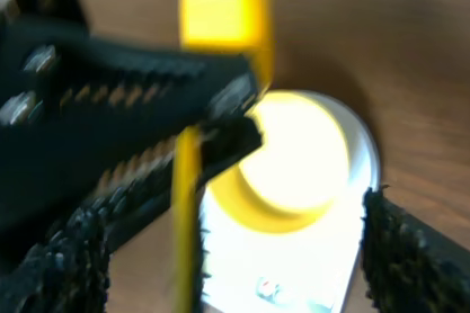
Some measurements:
> Under 15in from my fingertips to the scale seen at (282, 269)? Yes or no?
Yes.
